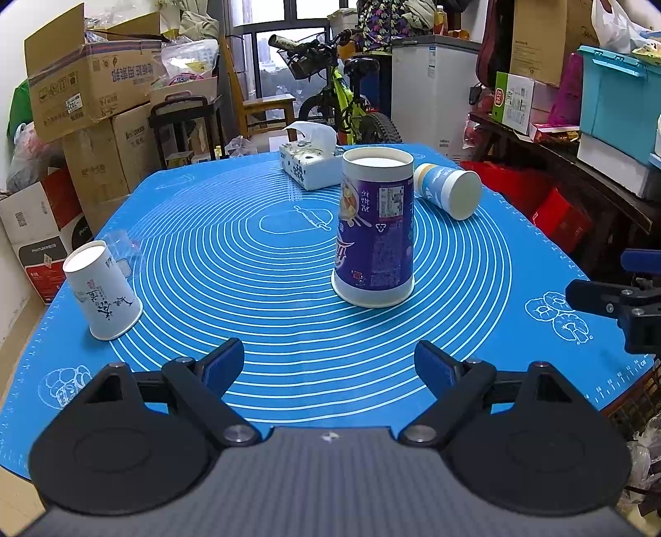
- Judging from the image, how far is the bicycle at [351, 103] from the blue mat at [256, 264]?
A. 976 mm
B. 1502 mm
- A
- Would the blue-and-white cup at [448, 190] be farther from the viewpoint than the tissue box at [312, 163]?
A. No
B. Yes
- A
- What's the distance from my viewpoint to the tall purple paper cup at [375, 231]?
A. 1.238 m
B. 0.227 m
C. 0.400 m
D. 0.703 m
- B
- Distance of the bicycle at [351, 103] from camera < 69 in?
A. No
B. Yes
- B
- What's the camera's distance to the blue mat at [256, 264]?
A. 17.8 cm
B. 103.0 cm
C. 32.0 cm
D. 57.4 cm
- C
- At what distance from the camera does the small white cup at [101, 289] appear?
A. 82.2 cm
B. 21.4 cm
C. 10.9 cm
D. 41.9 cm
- B
